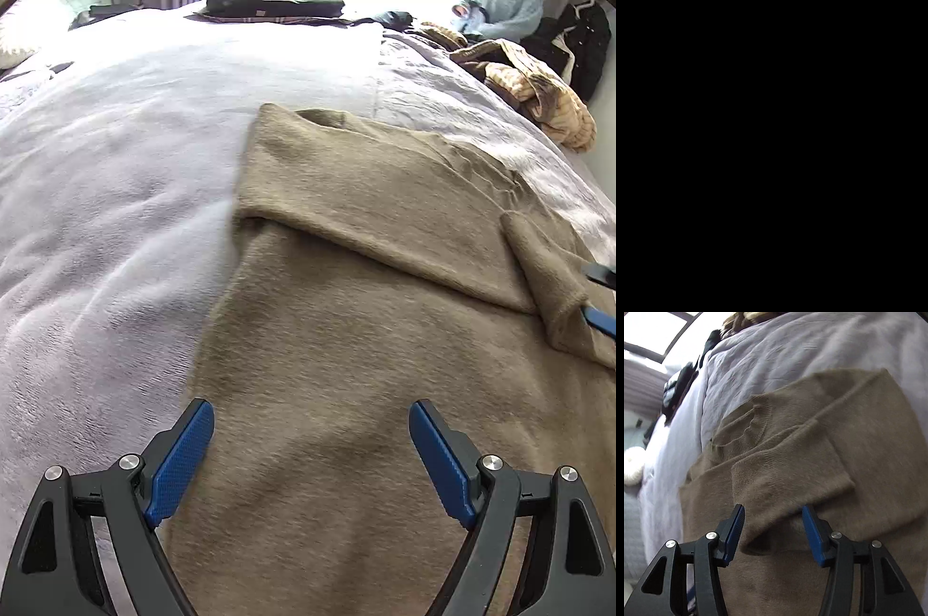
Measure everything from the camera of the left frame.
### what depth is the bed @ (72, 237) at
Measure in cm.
14.0cm.

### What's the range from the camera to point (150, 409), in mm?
118mm.

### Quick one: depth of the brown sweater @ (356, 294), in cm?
15.9cm.

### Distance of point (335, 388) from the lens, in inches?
5.3in.

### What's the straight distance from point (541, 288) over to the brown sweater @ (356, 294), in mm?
163mm.

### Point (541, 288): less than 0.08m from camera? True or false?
False.

